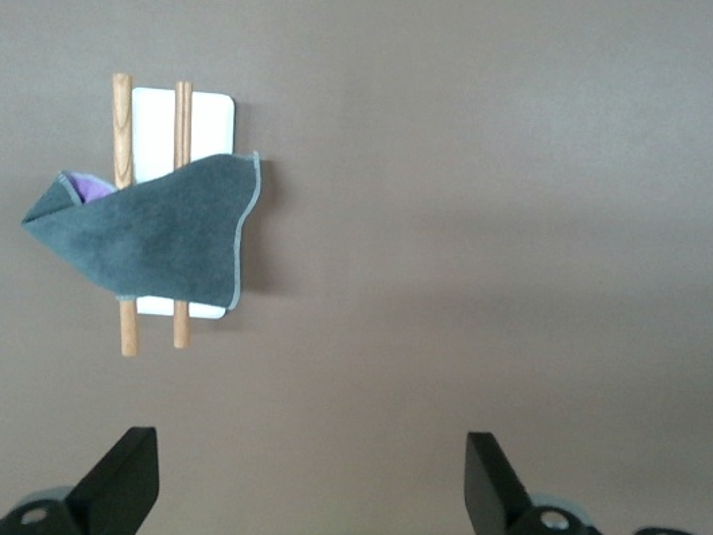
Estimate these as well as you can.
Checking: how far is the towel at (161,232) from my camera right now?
44.0 cm.

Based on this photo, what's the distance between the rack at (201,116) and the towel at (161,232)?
15.8 cm.

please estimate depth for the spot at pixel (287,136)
55.0 cm.

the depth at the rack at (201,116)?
53.5 cm.

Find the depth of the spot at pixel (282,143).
55.1 cm.

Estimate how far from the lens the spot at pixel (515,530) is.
11.0 cm.

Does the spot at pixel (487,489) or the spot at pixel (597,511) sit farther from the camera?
The spot at pixel (597,511).

